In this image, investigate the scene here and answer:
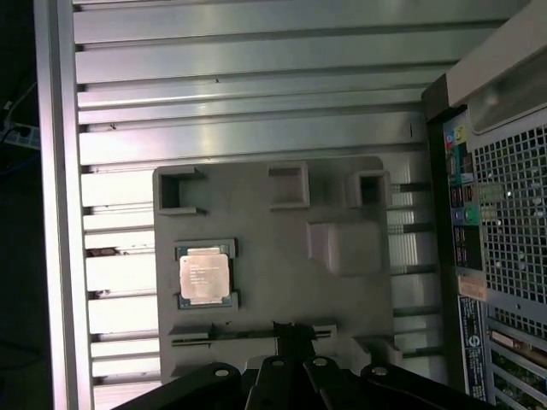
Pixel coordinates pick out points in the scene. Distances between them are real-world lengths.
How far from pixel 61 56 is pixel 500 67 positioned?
0.37 m

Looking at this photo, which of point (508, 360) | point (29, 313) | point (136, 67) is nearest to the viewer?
point (508, 360)

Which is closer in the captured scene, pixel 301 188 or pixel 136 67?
pixel 301 188

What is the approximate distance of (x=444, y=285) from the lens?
1.008 ft

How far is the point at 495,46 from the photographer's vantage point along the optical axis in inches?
8.51

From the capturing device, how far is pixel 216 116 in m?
0.33

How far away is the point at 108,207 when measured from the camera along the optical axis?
322mm

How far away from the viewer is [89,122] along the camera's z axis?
1.061ft

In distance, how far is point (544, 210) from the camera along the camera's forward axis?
0.673 ft

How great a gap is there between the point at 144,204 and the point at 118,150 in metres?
0.06

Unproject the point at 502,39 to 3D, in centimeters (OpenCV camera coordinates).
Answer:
(14.4, -10.6, 20.9)

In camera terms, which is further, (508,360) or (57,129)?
(57,129)

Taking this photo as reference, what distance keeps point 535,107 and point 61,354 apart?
16.58 inches

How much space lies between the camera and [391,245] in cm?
32.4

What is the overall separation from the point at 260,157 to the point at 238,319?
0.15 meters

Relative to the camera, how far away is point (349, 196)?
0.30 meters

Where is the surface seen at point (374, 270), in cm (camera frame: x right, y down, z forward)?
(5.4, 3.2, 17.8)

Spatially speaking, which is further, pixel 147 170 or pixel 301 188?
pixel 147 170

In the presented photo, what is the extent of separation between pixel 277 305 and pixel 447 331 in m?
0.16

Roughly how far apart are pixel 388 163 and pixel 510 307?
0.16 metres

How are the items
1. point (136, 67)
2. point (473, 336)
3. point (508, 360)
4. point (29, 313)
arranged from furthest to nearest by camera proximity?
point (29, 313) → point (136, 67) → point (473, 336) → point (508, 360)

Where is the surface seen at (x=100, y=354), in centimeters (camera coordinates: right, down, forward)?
(-16.1, 13.5, 31.5)

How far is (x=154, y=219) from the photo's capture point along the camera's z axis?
1.028ft
